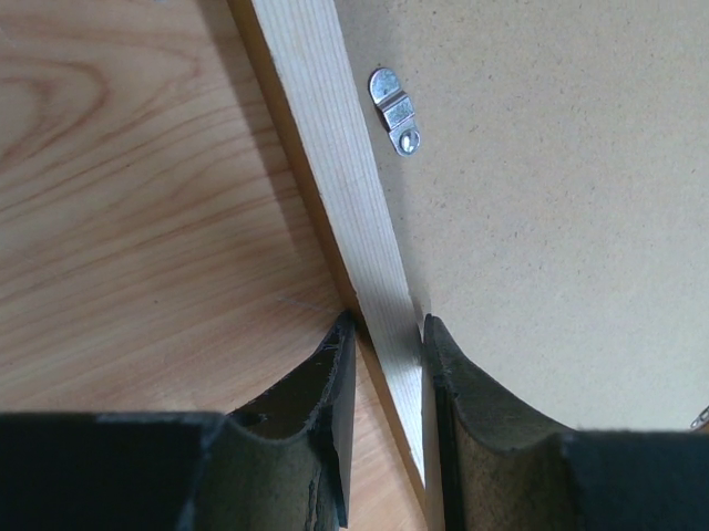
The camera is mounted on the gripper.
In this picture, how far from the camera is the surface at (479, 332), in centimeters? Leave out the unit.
17.7
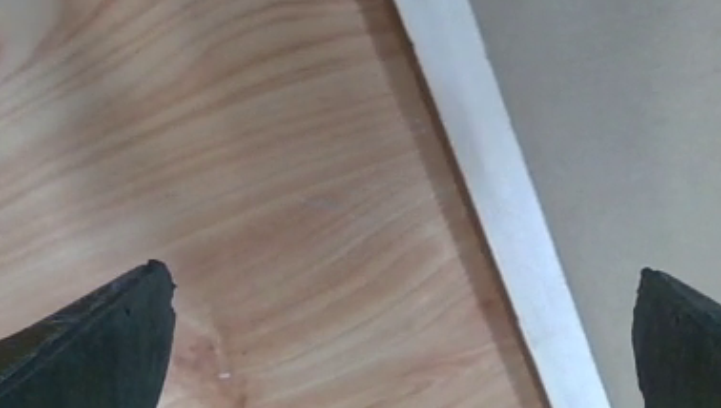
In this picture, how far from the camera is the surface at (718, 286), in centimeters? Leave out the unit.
23.0
